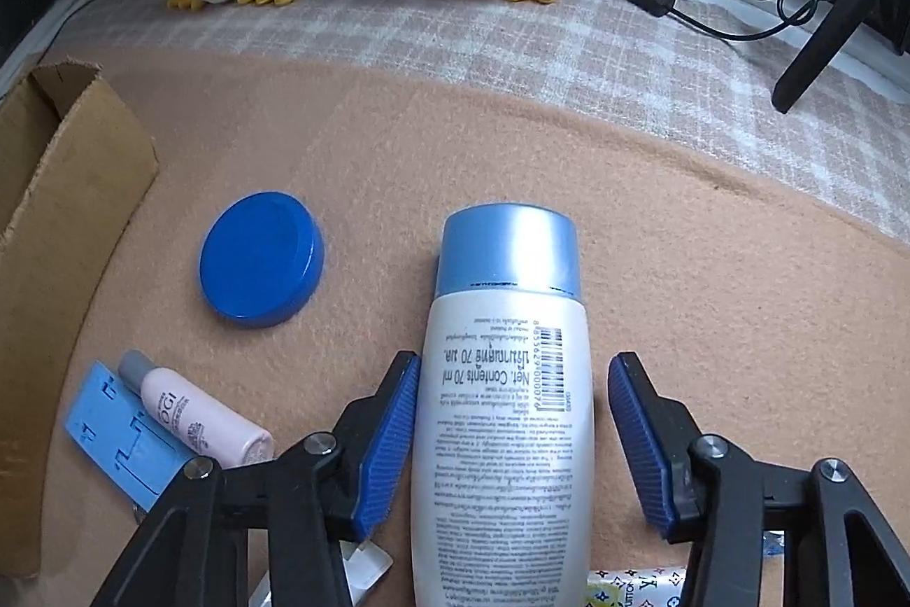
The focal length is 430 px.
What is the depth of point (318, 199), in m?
0.16
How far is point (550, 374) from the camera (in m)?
0.10
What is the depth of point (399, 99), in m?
0.18
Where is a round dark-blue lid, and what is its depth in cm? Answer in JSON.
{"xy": [260, 257], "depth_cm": 13.1}
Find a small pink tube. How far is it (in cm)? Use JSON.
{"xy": [194, 410], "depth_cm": 10.2}
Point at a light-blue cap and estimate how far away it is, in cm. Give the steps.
Location: (509, 251)
Opposite edges: (441, 249), (577, 252)
Size in the image = √((577 − 441)² + (252 − 249)²) = 136 px
Real size ≈ 4.0 cm
Distance from the camera = focal length × real size ÷ size in the image = 430 × 4.0 ÷ 136 = 12.6 cm
